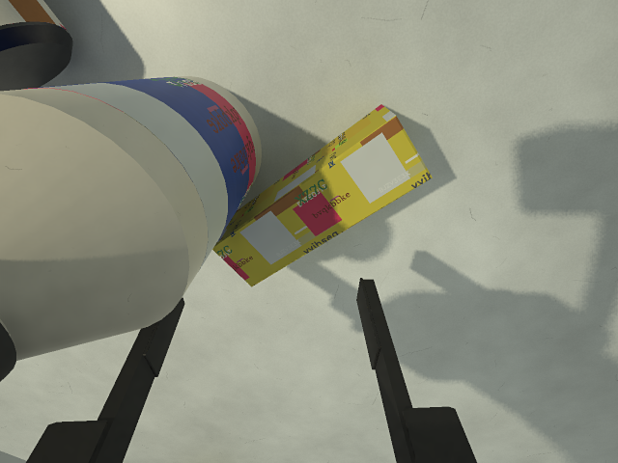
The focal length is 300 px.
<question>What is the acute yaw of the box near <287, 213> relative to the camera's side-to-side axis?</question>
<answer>approximately 37°</answer>
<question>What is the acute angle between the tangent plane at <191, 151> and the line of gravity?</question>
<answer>approximately 0°</answer>
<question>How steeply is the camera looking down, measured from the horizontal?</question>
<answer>approximately 60°</answer>
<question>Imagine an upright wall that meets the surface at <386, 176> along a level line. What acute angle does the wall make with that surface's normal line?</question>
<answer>approximately 0°</answer>
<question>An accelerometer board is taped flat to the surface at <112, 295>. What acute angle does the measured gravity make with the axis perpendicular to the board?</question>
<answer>approximately 53°</answer>
